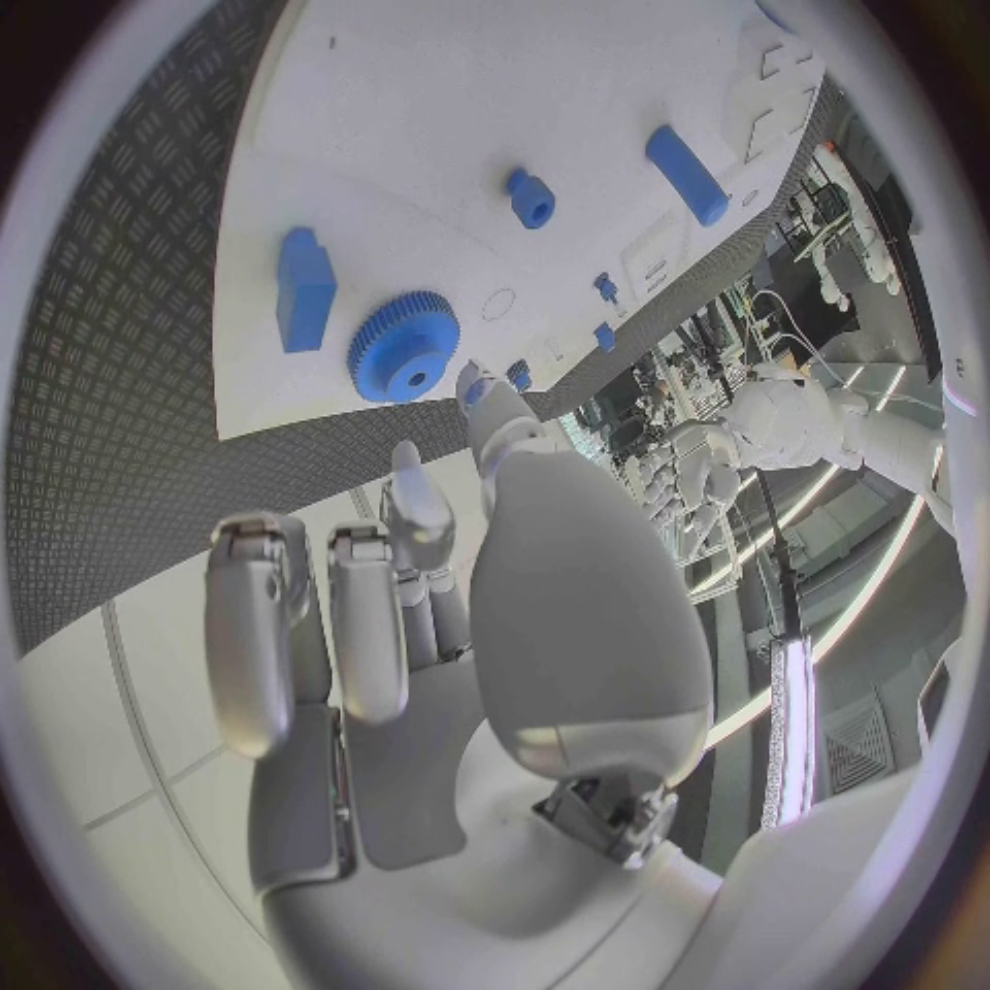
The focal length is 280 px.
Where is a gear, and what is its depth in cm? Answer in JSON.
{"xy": [405, 347], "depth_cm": 11.6}
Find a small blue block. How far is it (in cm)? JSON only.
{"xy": [306, 287], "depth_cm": 5.5}
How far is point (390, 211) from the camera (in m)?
0.071
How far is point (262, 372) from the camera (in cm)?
9.3
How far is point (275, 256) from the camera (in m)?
0.060
